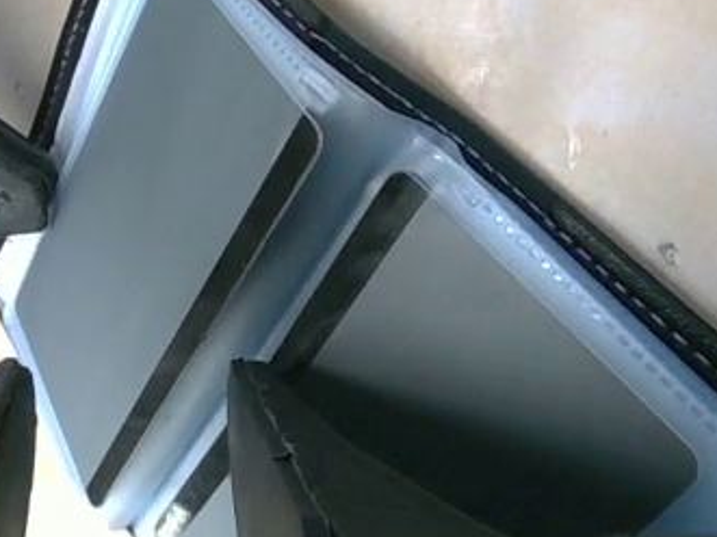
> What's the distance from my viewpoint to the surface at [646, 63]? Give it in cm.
12.2 centimeters
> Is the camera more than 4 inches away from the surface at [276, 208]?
yes
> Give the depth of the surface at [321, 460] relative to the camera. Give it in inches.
4.0 inches
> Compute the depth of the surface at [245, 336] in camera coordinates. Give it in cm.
15.0 centimeters
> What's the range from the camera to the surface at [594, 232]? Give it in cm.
12.4 centimeters
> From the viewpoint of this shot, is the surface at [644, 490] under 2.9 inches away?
no
